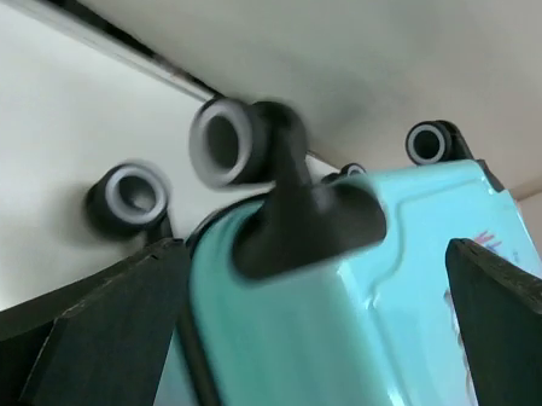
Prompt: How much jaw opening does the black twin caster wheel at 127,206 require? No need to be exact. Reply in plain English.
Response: A gripper closing on the black twin caster wheel at 127,206 needs an opening of about 6 cm.

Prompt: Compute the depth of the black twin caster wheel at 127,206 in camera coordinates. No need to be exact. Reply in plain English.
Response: The black twin caster wheel at 127,206 has a depth from the camera of 35 cm.

